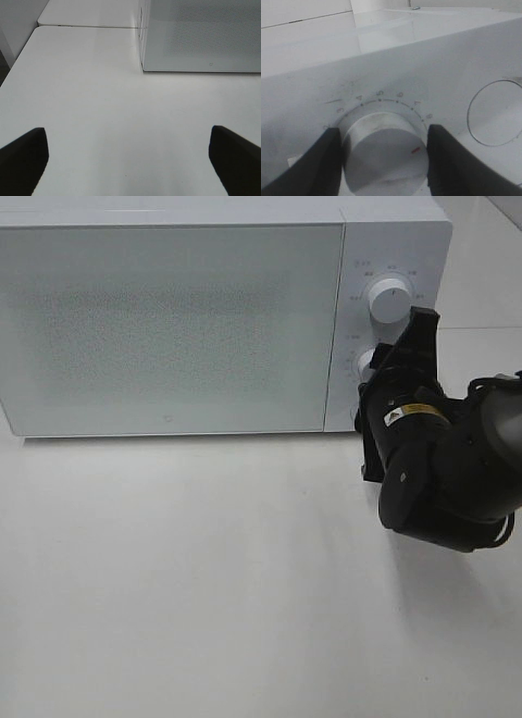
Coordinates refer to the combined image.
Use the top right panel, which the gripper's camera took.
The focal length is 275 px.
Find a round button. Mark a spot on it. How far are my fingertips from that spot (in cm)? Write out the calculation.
Where the fingertips would meet: at (379, 147), depth ≈ 12.0 cm
Round button: at (498, 112), depth ≈ 13.7 cm
Ahead = object depth - fingertip depth = 13.7 - 12.0 = 1.7 cm
Right of the fingertips ≈ 5.8 cm
Down from the fingertips ≈ -1.3 cm
Straight-line distance = sqrt(ahead^2 + right^2 + down^2) = sqrt(1.7^2 + 5.8^2 + (-1.3)^2) = 6.2 cm
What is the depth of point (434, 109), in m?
0.130
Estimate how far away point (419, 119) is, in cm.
12.9
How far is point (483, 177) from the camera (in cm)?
8.1
